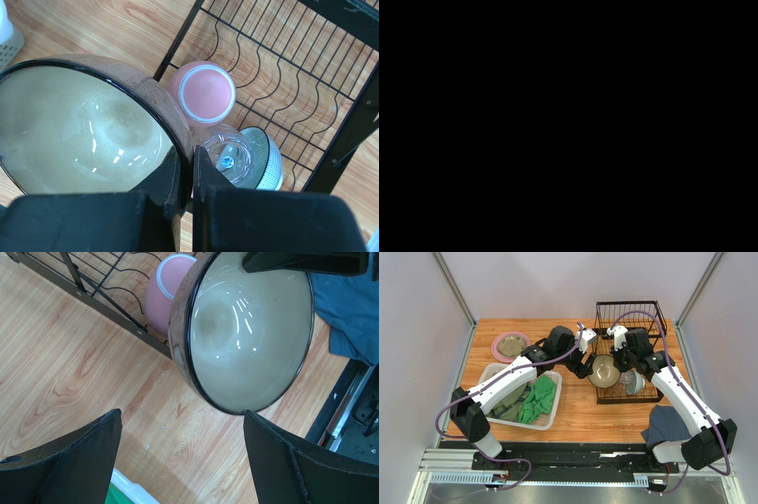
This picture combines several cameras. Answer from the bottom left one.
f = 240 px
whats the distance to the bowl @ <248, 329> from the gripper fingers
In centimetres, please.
11.7 centimetres
